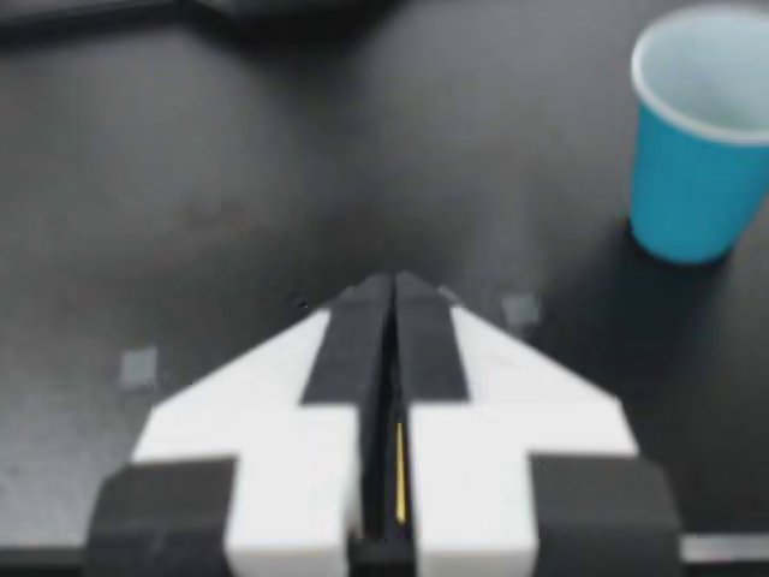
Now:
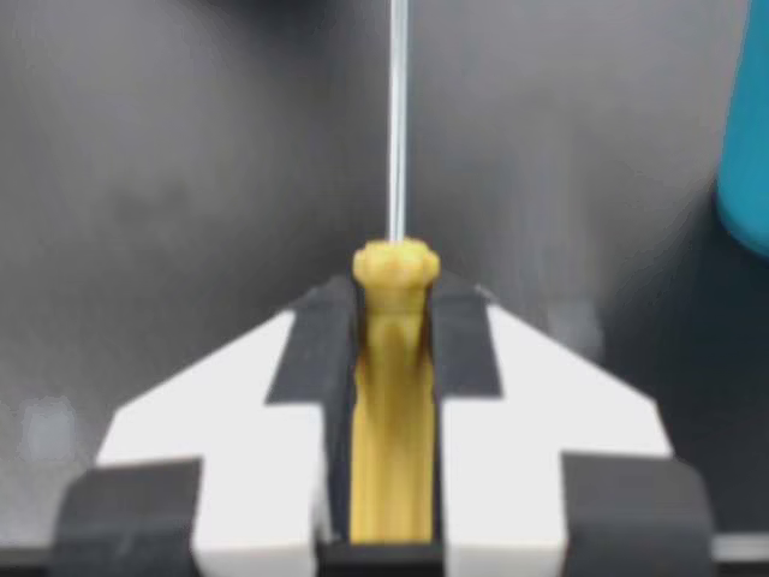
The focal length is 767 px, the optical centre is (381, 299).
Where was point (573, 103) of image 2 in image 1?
[531, 150]
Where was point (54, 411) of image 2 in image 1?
[148, 364]
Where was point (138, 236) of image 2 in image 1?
[206, 240]
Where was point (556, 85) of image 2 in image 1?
[519, 137]
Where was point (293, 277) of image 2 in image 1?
[322, 272]
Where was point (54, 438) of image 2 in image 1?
[149, 382]
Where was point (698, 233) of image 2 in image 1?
[616, 247]
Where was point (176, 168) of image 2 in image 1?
[233, 191]
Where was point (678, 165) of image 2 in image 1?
[604, 197]
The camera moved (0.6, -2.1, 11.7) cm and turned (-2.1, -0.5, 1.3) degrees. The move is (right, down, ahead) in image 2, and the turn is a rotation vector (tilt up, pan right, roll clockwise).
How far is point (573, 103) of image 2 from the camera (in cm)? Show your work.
Match in image 1: (531, 150)
Lens distortion: small
Corrected for the turn = (531, 150) rotated by (2.1, 0.5, -1.3) degrees = (535, 117)
Shift in x = 535 - 573 = -38 px
Pixels from centre = 535 - 381 = 154 px
Depth = (focal length × move right - pixels from centre × move ahead) / shift = (767 × 0.6 - 154 × 11.7) / (-38) = (460.2 - 1801.8) / (-38) = -1341.6 / (-38) = 35.3 cm
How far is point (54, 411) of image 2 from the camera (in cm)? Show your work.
Match in image 1: (148, 364)
Lens distortion: small
Corrected for the turn = (148, 364) rotated by (2.1, 0.5, -1.3) degrees = (157, 341)
Shift in x = 157 - 54 = 103 px
Pixels from centre = 157 - 381 = -224 px
Depth = (focal length × move right - pixels from centre × move ahead) / shift = (767 × 0.6 - (-224) × 11.7) / 103 = (460.2 - (-2620.8)) / 103 = 3081 / 103 = 29.9 cm
